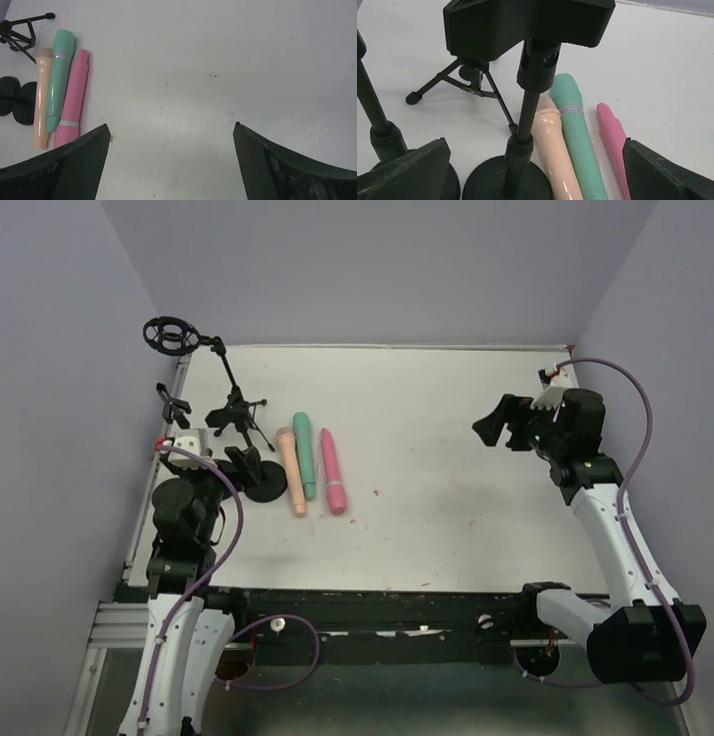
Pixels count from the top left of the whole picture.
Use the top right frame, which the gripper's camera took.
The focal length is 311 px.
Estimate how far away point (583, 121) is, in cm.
43.8
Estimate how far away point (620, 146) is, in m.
0.425
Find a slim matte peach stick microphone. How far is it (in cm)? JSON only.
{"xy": [566, 196], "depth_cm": 37.1}
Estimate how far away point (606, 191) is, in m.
0.416
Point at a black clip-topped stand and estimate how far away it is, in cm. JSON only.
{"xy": [527, 15], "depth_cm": 14.2}
